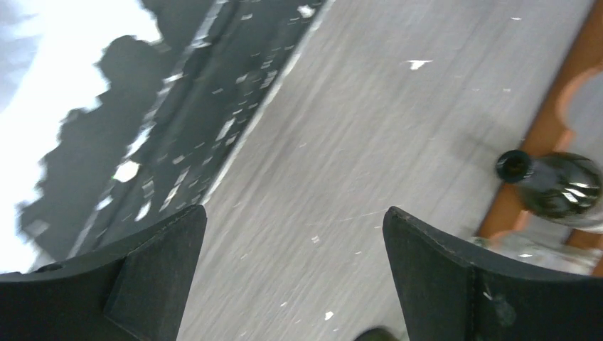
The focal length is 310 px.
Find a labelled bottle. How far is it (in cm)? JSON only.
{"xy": [553, 179], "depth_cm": 27.9}
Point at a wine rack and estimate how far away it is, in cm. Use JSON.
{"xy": [549, 135], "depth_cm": 33.9}
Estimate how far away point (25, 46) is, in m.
0.18
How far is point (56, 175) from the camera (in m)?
0.21
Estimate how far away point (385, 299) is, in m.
0.37
